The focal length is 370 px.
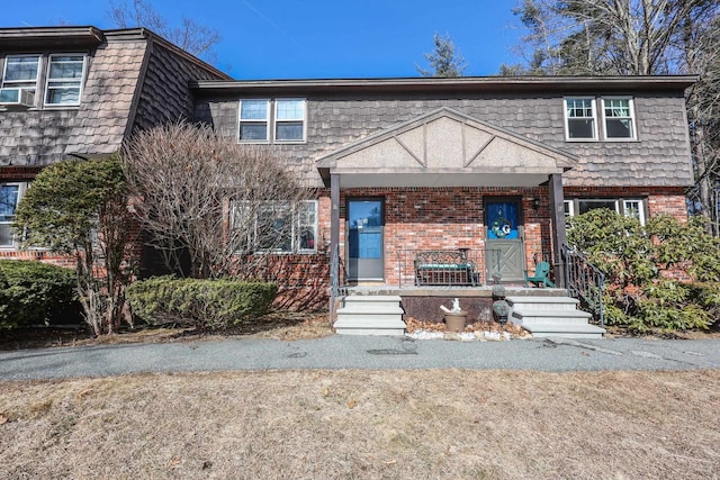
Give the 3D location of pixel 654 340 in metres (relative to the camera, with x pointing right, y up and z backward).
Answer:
(4.66, -1.59, -5.85)

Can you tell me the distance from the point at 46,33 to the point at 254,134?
4871mm

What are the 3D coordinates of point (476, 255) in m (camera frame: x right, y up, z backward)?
(2.87, -0.39, -9.11)

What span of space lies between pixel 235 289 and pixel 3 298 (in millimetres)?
3244

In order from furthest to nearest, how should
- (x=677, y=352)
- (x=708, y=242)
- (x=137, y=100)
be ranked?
(x=137, y=100) > (x=708, y=242) > (x=677, y=352)

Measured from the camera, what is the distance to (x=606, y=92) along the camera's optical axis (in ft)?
31.2

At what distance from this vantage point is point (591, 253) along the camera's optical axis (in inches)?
279

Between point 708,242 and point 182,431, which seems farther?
point 708,242

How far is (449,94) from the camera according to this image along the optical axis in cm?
977

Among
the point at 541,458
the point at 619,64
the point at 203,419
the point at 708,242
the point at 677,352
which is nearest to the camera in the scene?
the point at 541,458

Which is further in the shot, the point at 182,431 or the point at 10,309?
the point at 10,309

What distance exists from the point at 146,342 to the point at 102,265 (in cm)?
220

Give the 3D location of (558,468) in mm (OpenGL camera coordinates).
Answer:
(1220, -1404, -2270)

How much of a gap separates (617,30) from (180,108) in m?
17.5

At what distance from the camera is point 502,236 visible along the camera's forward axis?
9234 millimetres

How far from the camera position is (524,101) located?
960cm

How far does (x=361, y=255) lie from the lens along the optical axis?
9266mm

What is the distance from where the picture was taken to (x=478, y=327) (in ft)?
22.3

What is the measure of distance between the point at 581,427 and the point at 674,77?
34.2 feet

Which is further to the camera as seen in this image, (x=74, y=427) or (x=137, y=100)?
(x=137, y=100)

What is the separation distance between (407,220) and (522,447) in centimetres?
694

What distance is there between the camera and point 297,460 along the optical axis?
232 cm

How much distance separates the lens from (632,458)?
93.7 inches
